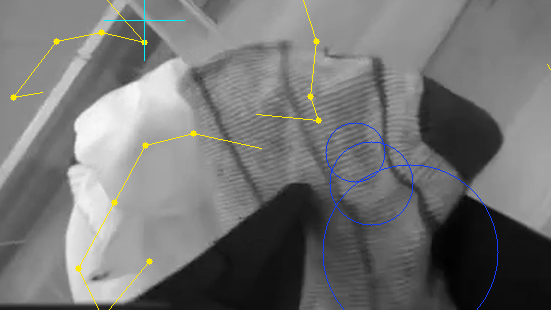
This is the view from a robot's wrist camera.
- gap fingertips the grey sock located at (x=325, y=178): 1.5 centimetres
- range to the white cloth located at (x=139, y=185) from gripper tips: 12.9 centimetres
